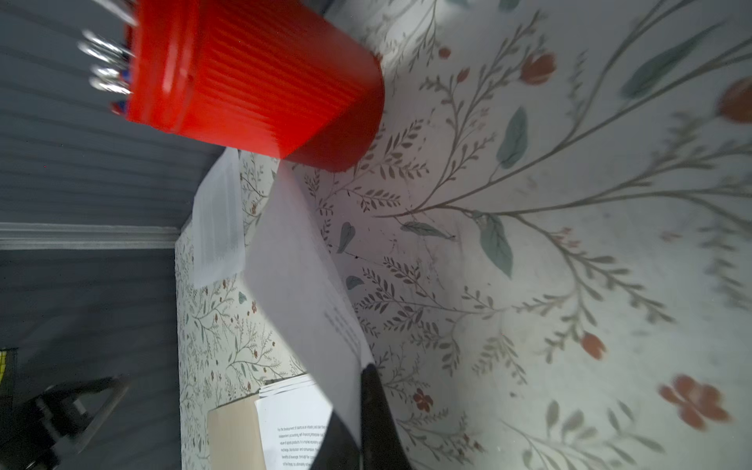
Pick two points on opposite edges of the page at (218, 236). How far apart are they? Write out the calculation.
Physical size ≈ 21.4 cm
Opposite edges: (217, 160), (219, 280)
Size in the image = √((219 − 217)² + (280 − 160)²) = 120 px
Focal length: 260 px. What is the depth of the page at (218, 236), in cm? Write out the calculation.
Distance from the camera = focal length × physical size ÷ size in the image = 260 × 21.4 ÷ 120 = 46.4 cm
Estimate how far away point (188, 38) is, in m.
0.121
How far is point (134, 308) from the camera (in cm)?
70.6
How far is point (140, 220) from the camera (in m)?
0.701
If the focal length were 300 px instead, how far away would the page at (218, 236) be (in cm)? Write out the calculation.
Distance from the camera = focal length × physical size ÷ size in the image = 300 × 21.4 ÷ 120 = 53.5 cm
